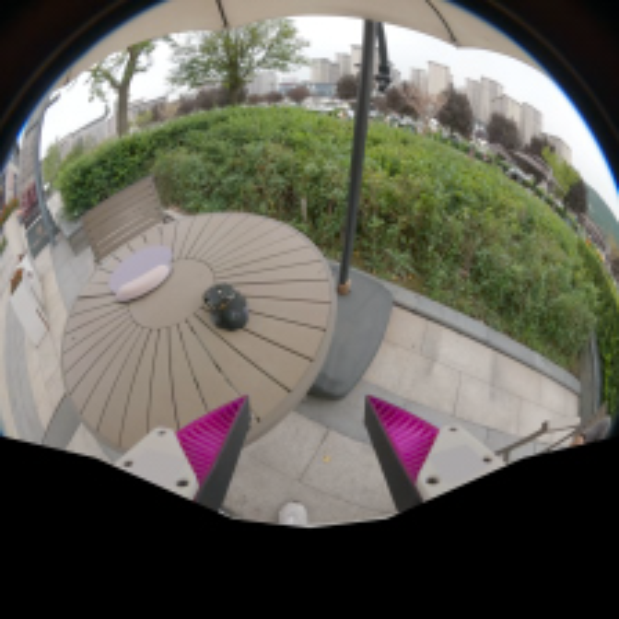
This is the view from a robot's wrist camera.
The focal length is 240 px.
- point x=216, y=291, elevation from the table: 40 mm
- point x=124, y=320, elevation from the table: 0 mm
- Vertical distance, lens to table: 390 mm
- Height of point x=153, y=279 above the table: 16 mm
